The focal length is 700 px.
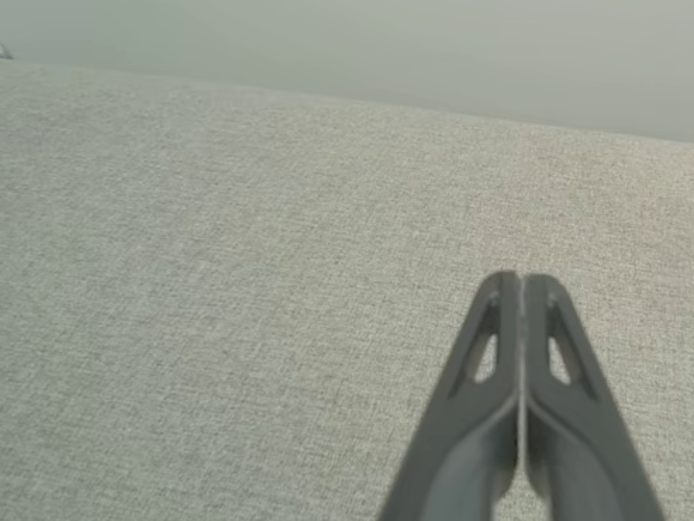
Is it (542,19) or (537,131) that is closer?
(537,131)

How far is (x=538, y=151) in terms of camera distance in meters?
0.41

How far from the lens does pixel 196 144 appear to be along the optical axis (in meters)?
0.42

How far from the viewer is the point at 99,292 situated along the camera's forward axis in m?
0.33

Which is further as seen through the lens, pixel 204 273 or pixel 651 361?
pixel 204 273

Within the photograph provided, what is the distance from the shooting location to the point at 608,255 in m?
0.32

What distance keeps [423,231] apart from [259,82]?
1.593 feet

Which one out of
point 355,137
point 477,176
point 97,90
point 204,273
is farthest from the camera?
point 97,90

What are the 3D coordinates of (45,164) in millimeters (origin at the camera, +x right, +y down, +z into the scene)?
(-159, -53, 411)

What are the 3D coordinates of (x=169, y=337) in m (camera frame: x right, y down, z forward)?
(-0.069, 0.031, 0.302)

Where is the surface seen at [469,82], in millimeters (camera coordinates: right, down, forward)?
(123, -180, 683)

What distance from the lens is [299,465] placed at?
252mm

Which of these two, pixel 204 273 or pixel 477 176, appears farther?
pixel 477 176

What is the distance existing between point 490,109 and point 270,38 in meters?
0.24

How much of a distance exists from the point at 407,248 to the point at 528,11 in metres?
0.39

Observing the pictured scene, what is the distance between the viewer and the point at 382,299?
0.31m

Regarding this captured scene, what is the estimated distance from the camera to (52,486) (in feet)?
0.85

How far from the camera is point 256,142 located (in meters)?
0.42

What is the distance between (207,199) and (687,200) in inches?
10.20

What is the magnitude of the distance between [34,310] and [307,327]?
115 mm

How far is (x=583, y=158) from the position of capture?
403 millimetres

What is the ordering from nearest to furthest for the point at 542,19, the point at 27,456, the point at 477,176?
the point at 27,456 → the point at 477,176 → the point at 542,19
